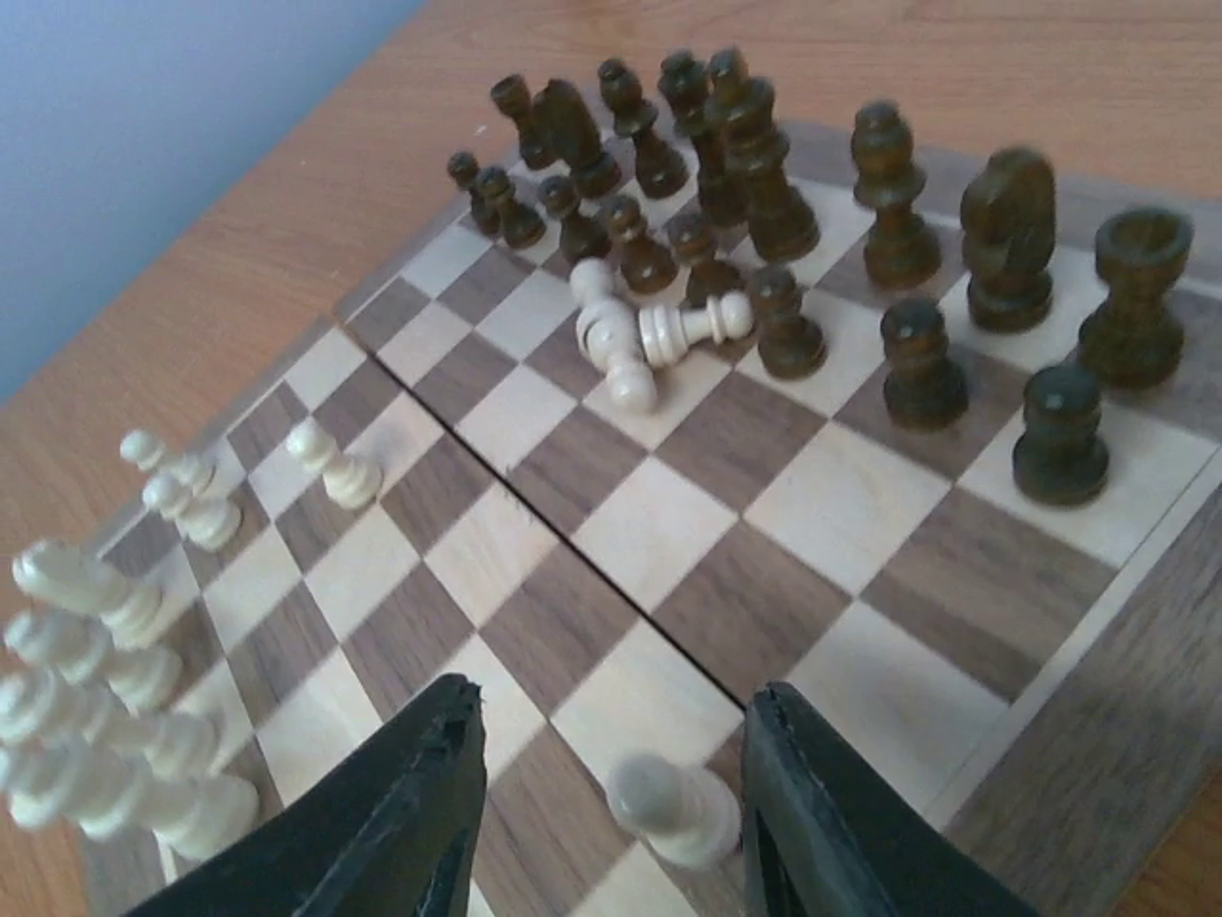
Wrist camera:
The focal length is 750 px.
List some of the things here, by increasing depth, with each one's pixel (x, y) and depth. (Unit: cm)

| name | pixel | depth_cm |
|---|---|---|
| white chess piece | [688, 816] | 12.5 |
| dark brown chess rook | [1060, 459] | 12.5 |
| dark brown chess rook | [1133, 341] | 13.2 |
| dark brown chess rook | [1009, 211] | 13.5 |
| white chess piece | [104, 791] | 14.5 |
| dark brown chess rook | [925, 390] | 14.5 |
| white chess piece | [39, 703] | 15.7 |
| dark brown chess rook | [791, 346] | 16.8 |
| dark brown chess rook | [902, 251] | 17.0 |
| white chess piece | [667, 331] | 18.4 |
| dark brown chess rook | [682, 81] | 18.6 |
| dark brown chess rook | [781, 222] | 19.0 |
| dark brown chess pawn | [648, 266] | 20.8 |
| white chess piece | [54, 572] | 20.9 |
| white chess piece | [352, 482] | 21.1 |
| dark brown chess rook | [581, 235] | 22.8 |
| white chess piece | [210, 524] | 23.1 |
| dark brown chess rook | [659, 169] | 23.3 |
| dark brown chess rook | [560, 109] | 23.4 |
| dark brown chess pawn | [522, 226] | 25.2 |

